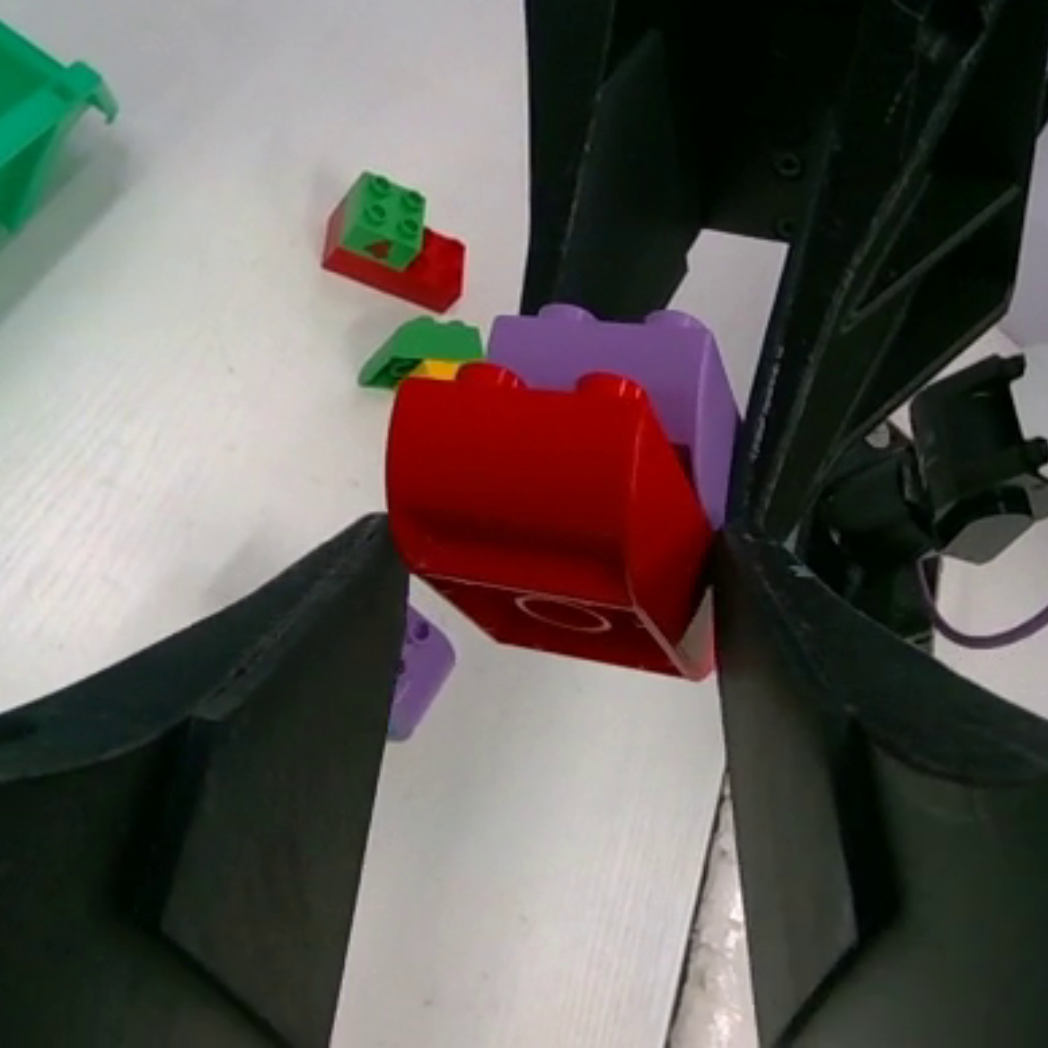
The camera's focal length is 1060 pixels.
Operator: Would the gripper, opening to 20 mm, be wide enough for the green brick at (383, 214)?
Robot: no
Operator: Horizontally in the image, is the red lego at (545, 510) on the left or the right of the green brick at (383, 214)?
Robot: right
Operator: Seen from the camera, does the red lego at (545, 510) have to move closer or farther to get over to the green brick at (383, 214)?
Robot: farther
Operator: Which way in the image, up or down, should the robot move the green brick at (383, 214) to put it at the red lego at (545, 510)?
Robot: down
